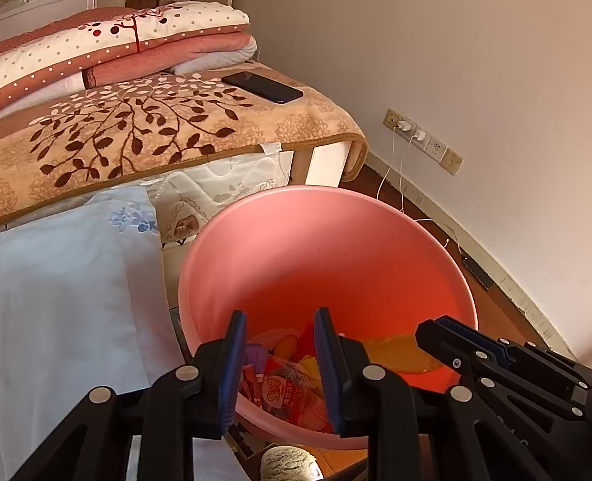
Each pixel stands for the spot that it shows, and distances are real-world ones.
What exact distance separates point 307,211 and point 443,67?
3.662 ft

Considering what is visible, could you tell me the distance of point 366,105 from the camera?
132.9cm

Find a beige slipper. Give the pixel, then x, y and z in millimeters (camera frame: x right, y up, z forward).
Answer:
(286, 477), at (-10, -428, 406)

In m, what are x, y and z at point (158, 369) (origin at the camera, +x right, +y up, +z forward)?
(-0.084, -0.080, 0.156)

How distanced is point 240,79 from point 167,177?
260mm

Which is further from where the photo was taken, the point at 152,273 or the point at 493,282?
the point at 493,282

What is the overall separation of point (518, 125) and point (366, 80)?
767 millimetres

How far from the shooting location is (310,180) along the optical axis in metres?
0.56

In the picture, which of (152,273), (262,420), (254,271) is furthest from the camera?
(254,271)

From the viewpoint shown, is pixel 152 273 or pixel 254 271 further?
pixel 254 271

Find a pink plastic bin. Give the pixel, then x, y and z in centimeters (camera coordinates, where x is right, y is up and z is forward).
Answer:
(303,257), at (0.8, -1.8, 31.9)

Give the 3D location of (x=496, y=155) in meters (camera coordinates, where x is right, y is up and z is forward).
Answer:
(0.776, 0.325, 0.908)

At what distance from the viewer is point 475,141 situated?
960 millimetres

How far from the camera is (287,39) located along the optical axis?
159.7 cm

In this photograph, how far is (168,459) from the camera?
45 mm

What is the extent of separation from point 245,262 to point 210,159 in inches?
7.70

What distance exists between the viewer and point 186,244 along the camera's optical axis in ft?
1.61

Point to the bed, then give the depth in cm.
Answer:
(112, 142), 31.8 cm

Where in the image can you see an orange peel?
[399,353]

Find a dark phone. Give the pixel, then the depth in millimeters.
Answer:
(262,87), 487 millimeters

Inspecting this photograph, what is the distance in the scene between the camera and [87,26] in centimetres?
32.3

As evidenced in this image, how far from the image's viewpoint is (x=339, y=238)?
0.30 metres
